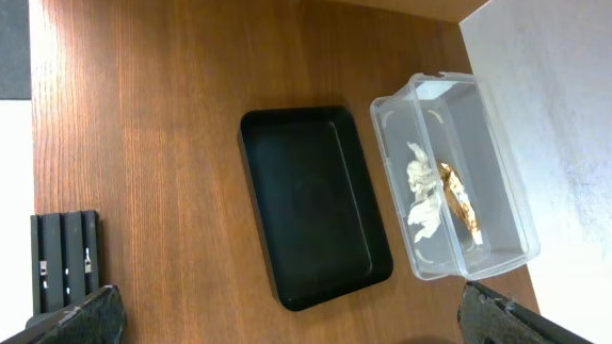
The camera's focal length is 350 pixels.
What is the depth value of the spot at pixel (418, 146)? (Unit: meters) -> Approximately 0.605 meters.
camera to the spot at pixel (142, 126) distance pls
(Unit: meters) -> Somewhere near 0.445 meters.
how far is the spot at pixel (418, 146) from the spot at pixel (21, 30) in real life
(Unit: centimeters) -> Around 117.7 centimeters.
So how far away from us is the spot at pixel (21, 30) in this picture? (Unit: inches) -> Depth: 39.6 inches.
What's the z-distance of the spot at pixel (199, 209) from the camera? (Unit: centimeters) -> 45.0 centimeters or so.
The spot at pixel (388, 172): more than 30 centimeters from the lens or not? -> yes
